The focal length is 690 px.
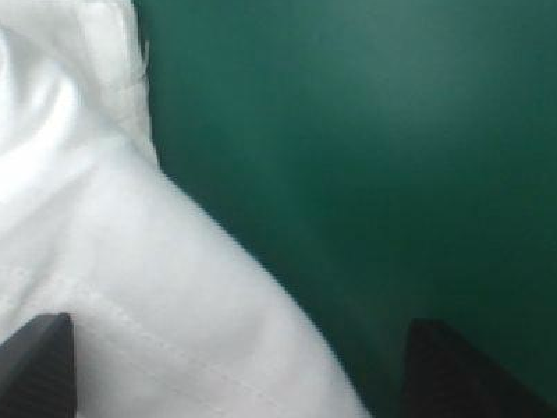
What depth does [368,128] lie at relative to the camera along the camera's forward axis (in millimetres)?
132

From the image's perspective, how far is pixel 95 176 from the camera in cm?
12.1

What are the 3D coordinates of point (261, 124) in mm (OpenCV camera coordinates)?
(-4, -17, 139)

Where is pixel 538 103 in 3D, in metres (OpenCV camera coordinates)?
(0.044, -0.018, 0.120)

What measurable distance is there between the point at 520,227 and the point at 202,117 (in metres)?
0.065

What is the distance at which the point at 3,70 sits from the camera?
0.383 ft

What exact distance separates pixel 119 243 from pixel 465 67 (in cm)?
6.8

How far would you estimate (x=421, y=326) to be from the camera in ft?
0.383

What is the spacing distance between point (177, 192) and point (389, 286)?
0.150ft

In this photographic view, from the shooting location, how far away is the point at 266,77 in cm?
13.6

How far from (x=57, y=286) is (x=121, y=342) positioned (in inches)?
0.60

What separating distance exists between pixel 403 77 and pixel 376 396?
0.066 meters

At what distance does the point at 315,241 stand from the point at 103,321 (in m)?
0.045

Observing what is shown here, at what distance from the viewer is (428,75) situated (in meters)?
0.125

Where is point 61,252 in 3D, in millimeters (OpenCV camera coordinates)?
(-39, 8, 122)

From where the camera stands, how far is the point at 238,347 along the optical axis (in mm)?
125

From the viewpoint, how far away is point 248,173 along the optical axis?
0.143 meters

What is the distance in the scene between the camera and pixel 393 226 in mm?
135
